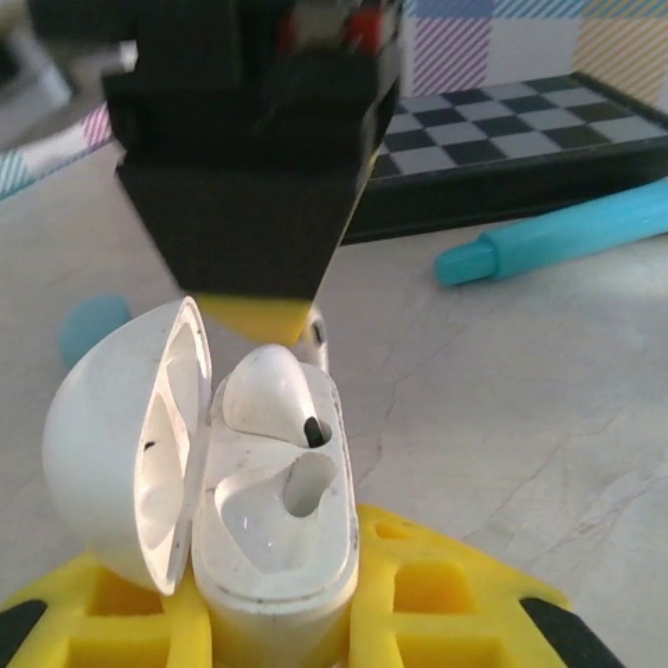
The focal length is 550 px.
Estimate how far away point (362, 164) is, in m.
0.120
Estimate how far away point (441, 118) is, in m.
0.471
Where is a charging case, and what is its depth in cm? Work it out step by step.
Location: (153, 480)
Edges: (84, 356), (354, 588)
Apparent size = √((354 − 84)² + (588 − 356)²) = 356 px
Actual size ≈ 4.4 cm
Depth = focal length × actual size ÷ apparent size = 550 × 4.4 ÷ 356 = 6.8 cm
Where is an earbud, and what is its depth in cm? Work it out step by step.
Location: (267, 402)
Edges: (248, 357), (282, 440)
Apparent size = √((282 − 248)² + (440 − 357)²) = 90 px
Actual size ≈ 1.4 cm
Depth = focal length × actual size ÷ apparent size = 550 × 1.4 ÷ 90 = 8.6 cm
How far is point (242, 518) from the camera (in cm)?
6.6
